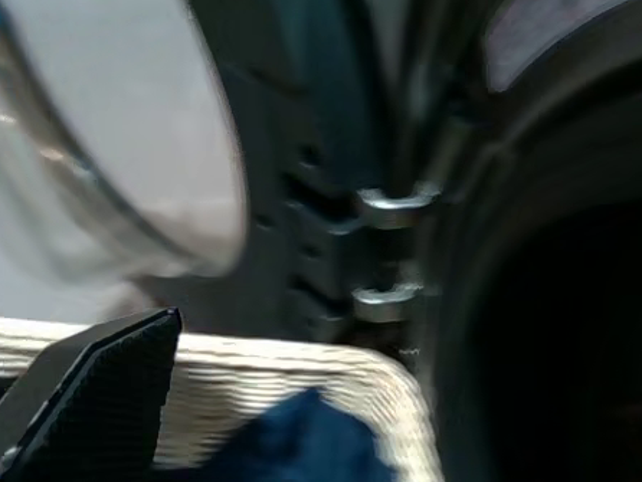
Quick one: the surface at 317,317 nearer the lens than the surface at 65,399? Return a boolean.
False
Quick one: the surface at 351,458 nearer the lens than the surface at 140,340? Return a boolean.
False
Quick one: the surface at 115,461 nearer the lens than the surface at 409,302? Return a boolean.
True
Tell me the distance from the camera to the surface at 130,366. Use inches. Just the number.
3.5
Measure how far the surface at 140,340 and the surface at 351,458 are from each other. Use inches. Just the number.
7.3
